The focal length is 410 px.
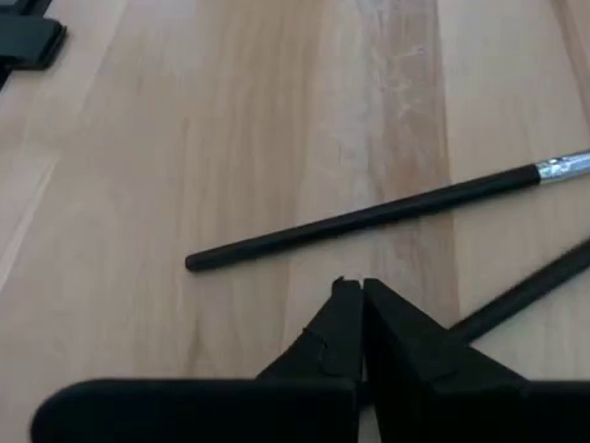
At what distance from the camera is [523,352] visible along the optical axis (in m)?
0.091

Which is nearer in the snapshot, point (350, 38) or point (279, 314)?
point (279, 314)

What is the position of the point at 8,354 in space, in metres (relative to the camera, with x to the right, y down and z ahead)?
(-0.080, 0.037, 0.119)

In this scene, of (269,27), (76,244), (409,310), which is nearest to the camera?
(409,310)

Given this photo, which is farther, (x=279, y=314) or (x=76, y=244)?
(x=76, y=244)

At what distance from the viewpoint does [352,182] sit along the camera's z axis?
124mm

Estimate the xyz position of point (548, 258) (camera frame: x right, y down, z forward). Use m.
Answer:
(0.064, 0.009, 0.100)

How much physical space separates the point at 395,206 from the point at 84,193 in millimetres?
102

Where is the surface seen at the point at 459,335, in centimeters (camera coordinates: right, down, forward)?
(3.9, 2.7, 9.4)

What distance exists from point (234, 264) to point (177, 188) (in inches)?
1.38

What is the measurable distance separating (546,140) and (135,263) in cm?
12.8

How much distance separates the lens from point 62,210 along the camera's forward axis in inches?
5.52

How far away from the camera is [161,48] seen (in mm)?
170

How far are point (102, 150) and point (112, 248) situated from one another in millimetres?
41

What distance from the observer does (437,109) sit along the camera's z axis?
13.0 cm

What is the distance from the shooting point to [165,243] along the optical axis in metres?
0.126

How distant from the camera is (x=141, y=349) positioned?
0.112 metres

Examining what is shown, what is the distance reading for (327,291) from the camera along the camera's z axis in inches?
4.31

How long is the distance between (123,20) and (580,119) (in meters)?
0.182

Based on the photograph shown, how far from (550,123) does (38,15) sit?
22.0 cm

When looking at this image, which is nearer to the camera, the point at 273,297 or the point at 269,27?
the point at 273,297

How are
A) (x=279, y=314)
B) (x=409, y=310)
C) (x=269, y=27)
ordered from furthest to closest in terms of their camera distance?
(x=269, y=27), (x=279, y=314), (x=409, y=310)

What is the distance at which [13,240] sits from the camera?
138mm
